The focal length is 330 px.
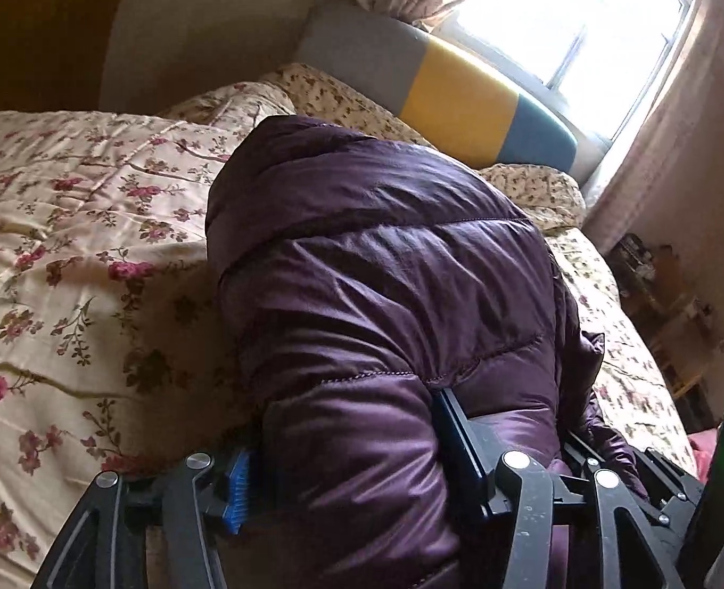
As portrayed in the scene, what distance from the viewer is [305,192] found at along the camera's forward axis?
0.380 ft

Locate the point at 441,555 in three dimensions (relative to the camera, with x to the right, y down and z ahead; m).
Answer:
(0.021, 0.065, 0.062)

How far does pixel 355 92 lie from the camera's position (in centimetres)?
80.1

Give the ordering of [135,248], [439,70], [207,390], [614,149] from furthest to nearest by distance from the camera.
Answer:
1. [614,149]
2. [439,70]
3. [135,248]
4. [207,390]

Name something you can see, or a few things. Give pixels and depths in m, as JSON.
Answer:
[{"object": "purple jacket", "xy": [384, 291], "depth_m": 0.106}]

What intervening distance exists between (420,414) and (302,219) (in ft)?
0.244

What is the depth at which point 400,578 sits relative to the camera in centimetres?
5.8

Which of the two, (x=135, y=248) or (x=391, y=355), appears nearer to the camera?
(x=391, y=355)

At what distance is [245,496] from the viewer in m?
0.072

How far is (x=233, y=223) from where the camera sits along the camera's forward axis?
123mm

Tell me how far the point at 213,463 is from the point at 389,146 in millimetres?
144

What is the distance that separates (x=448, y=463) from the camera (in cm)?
8.7

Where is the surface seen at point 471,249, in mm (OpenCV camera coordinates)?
(44, -18, 126)

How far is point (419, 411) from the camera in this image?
93 mm

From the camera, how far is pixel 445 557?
6.2 cm

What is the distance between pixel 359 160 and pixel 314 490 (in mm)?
121

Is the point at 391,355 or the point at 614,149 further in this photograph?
the point at 614,149

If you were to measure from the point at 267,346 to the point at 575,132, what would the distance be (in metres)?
1.690
